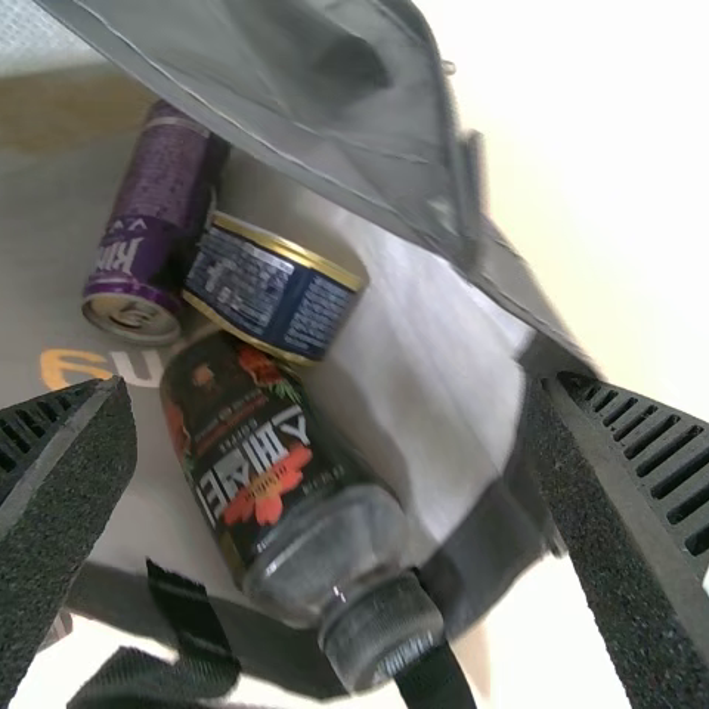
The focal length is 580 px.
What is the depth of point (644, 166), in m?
0.344
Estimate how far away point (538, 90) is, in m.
0.386
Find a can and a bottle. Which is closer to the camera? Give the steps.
Can: at (272, 291), depth ≈ 25.3 cm
Bottle: at (305, 523), depth ≈ 21.9 cm
Comparison: 21.9 < 25.3
Closer to the camera: bottle
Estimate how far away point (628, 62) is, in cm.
31.5
